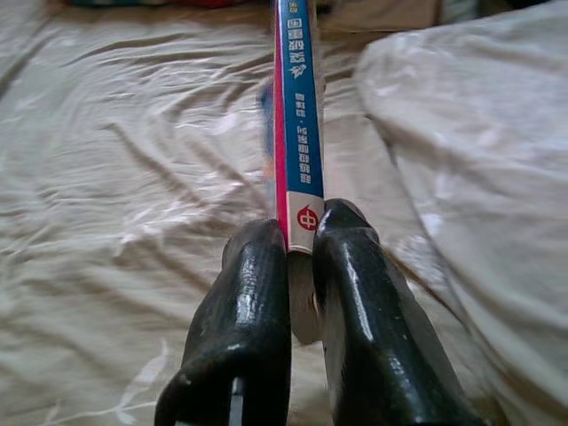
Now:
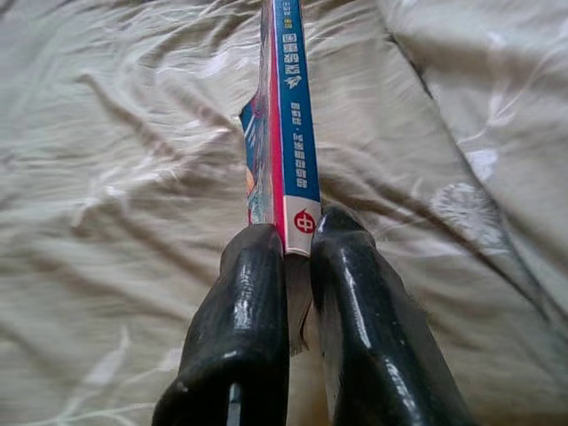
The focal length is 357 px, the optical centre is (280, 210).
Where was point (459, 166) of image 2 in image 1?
[415, 223]
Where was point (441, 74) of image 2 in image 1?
[404, 151]
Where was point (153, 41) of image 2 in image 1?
[171, 98]
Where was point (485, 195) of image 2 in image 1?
[433, 246]
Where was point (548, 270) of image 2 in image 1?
[469, 301]
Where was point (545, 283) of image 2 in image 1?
[468, 309]
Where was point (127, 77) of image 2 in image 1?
[150, 128]
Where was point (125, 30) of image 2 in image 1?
[145, 85]
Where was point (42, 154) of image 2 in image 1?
[78, 193]
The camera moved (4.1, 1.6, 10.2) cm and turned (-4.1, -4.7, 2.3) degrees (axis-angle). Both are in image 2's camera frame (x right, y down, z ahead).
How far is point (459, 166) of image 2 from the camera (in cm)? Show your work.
In image 1: (415, 223)
Lens distortion: small
Without the rotation = (415, 223) rotated by (4.1, 4.7, -2.3) degrees = (450, 191)
Shift in y = 191 - 166 = 25 px
Pixels from centre = 191 - 210 = -19 px
Depth = (focal length * move down - pixels from centre * move ahead) / shift = (357 * 1.6 - (-19) * 10.2) / 25 = (571.2 - (-193.8)) / 25 = 765 / 25 = 30.6 cm
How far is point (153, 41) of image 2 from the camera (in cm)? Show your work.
In image 1: (171, 98)
Lens distortion: small
Without the rotation = (171, 98) rotated by (4.1, 4.7, -2.3) degrees = (195, 76)
Shift in x = 195 - 153 = 42 px
Pixels from centre = 195 - 280 = -85 px
Depth = (focal length * move right - pixels from centre * move ahead) / shift = (357 * 4.1 - (-85) * 10.2) / 42 = (1463.7 - (-867)) / 42 = 2330.7 / 42 = 55.5 cm
